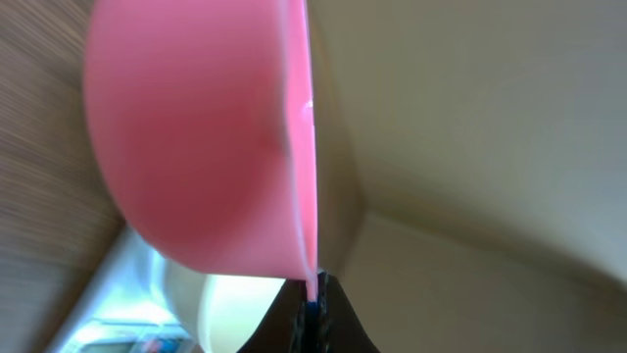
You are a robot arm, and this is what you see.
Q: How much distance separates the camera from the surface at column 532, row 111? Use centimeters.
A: Somewhere near 44.6 centimeters.
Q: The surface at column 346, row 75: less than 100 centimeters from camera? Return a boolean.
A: True
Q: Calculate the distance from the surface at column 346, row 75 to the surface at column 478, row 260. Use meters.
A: That's roughly 0.753 meters.
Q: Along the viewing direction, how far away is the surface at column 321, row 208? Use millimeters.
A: The camera is 684 millimeters from the surface at column 321, row 208.
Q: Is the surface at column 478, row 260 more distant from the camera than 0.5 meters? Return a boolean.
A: True
